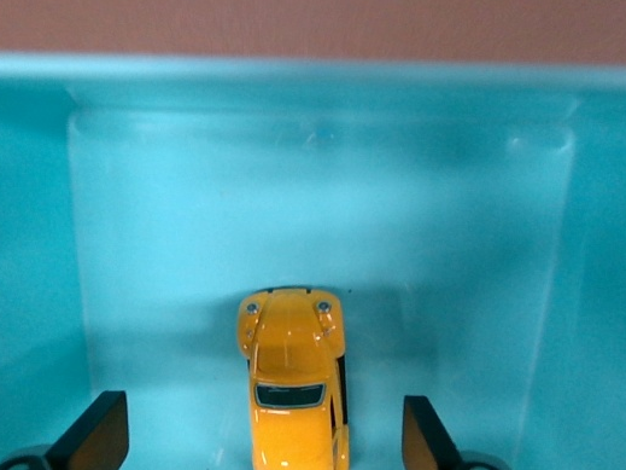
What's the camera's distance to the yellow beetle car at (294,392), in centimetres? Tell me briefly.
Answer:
About 19.7 cm.
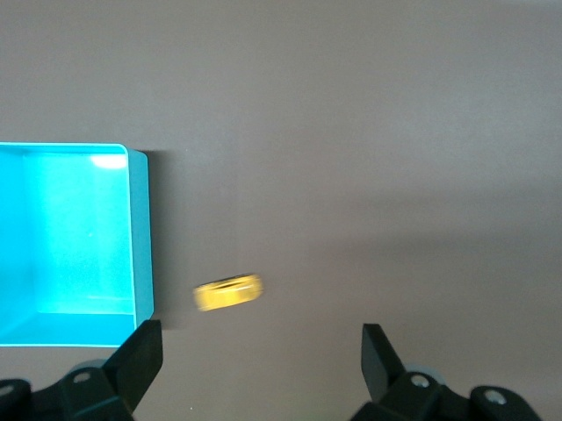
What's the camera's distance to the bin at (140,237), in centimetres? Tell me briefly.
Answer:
About 57.4 cm.
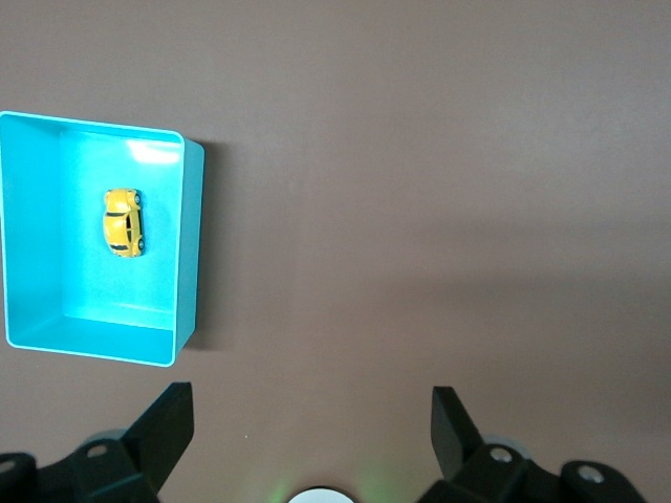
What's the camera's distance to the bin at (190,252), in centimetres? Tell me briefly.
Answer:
About 58.6 cm.
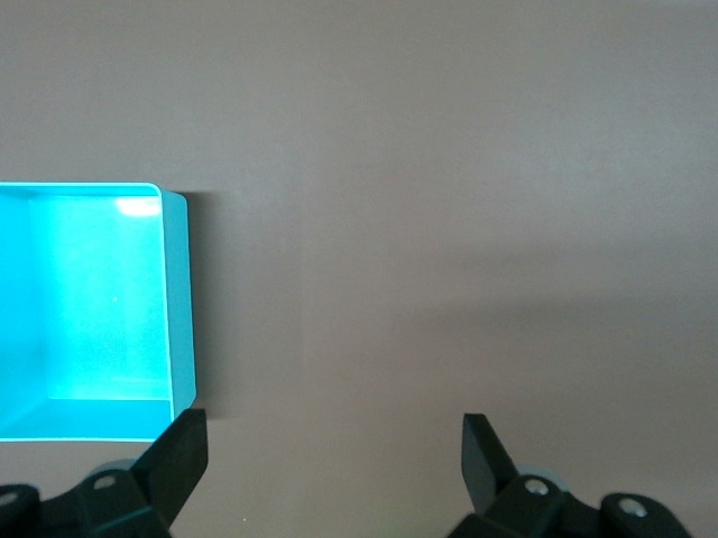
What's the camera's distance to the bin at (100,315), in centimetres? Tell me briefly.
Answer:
About 62.5 cm.
